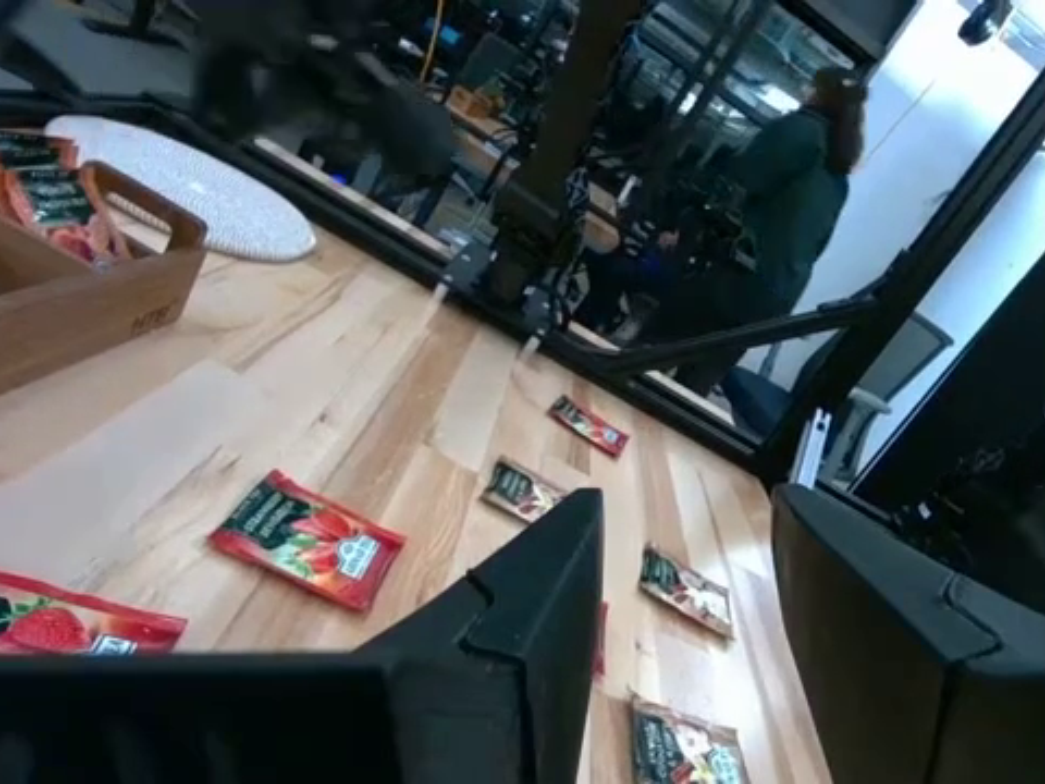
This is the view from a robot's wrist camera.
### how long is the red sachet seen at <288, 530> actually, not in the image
74 mm

